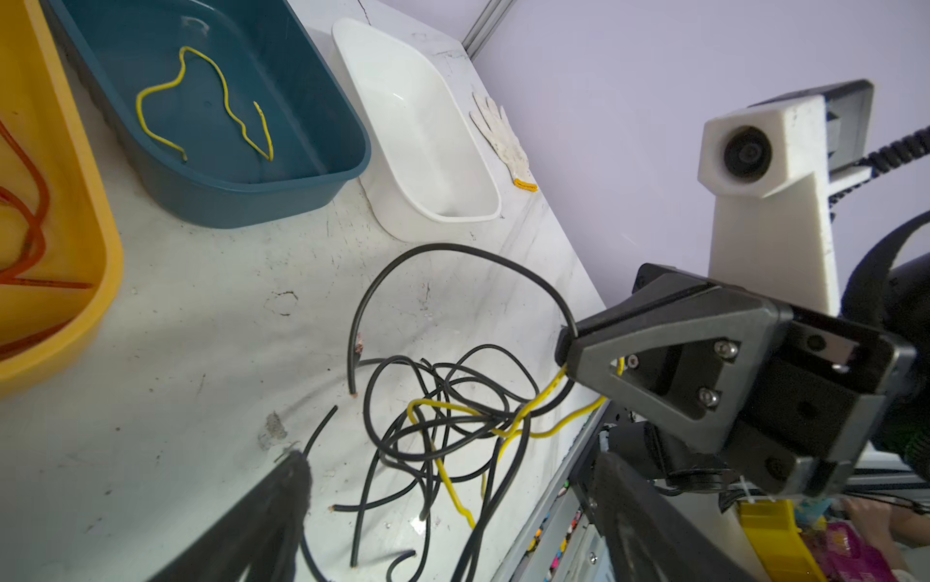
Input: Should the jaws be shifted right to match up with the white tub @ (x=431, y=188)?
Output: no
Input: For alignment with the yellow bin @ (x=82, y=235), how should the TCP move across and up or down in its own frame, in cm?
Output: left by 19.7 cm / up by 3.3 cm
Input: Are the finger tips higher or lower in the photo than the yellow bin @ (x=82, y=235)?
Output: lower
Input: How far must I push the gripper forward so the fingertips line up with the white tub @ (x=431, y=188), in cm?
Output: 37.9 cm
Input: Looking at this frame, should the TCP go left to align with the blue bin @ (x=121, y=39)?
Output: yes
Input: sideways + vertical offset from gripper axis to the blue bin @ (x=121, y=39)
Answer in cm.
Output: left by 25.6 cm / up by 13.5 cm
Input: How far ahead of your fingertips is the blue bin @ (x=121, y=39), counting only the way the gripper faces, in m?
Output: 0.248 m
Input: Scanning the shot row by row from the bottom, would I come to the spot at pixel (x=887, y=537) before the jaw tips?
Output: yes
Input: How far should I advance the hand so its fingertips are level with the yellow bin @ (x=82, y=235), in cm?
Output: 10.8 cm
